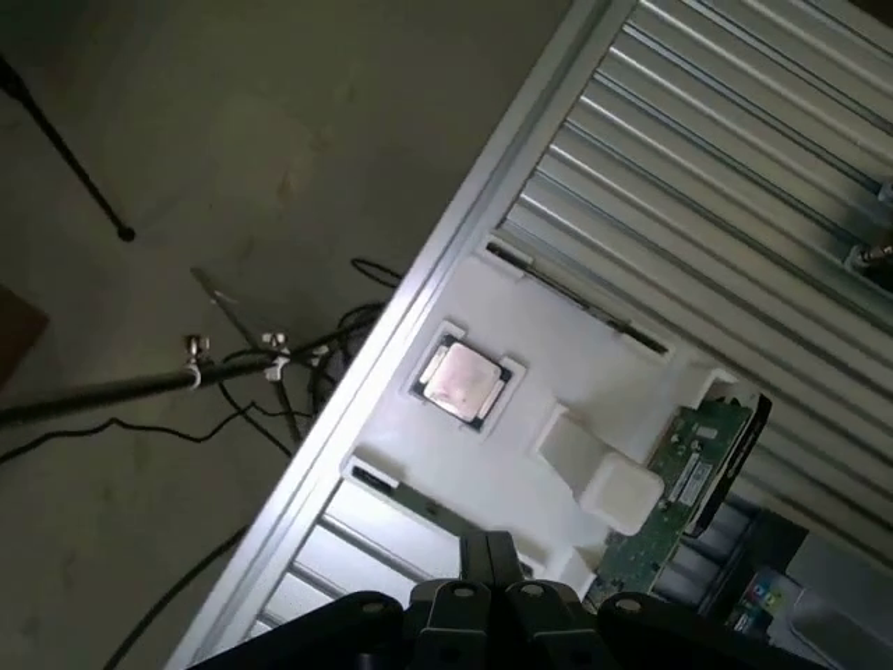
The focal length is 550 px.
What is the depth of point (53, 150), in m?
1.234
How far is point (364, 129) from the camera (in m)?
1.236
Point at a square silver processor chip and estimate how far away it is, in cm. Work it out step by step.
Position in the image: (463, 383)
Edge pixels: (429, 362), (494, 401)
Apparent size = √((494 - 429)² + (401 - 362)²) = 76 px
Actual size ≈ 4.9 cm
Distance = focal length × actual size / apparent size = 550 × 4.9 / 76 = 35.5 cm
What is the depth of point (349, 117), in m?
1.238
